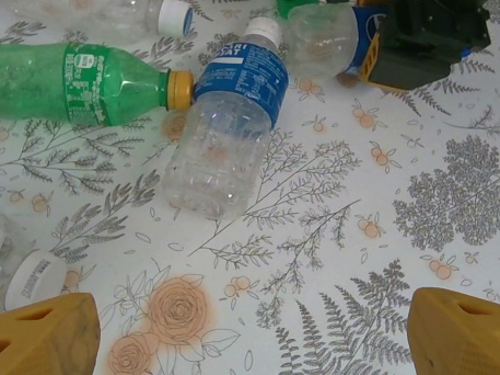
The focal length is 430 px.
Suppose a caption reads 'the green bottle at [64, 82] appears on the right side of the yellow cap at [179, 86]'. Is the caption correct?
No
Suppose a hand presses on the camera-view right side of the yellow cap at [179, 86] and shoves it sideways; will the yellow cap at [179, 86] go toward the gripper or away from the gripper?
Away from the gripper
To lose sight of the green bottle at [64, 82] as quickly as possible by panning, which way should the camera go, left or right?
Right
